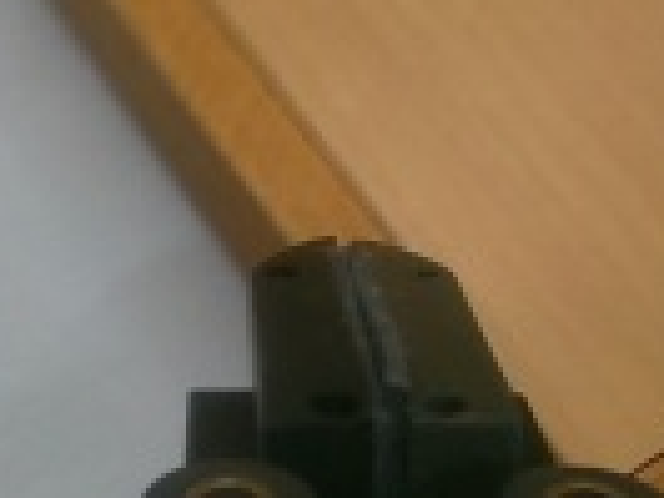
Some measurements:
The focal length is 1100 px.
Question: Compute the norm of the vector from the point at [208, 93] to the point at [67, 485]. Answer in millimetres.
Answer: 49 mm

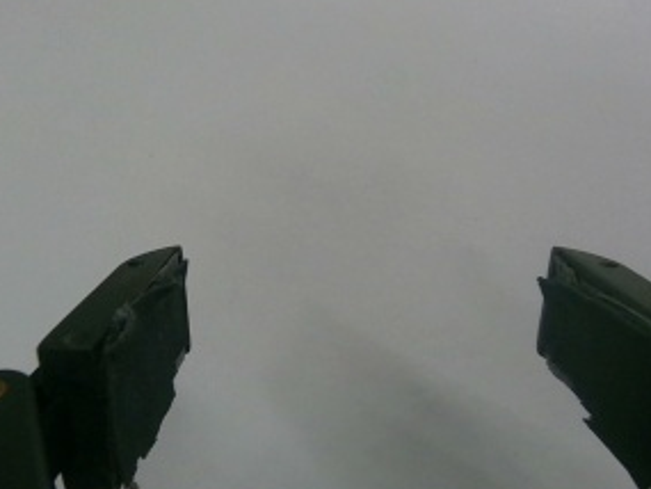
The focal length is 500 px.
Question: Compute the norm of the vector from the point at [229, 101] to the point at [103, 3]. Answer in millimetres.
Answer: 95 mm

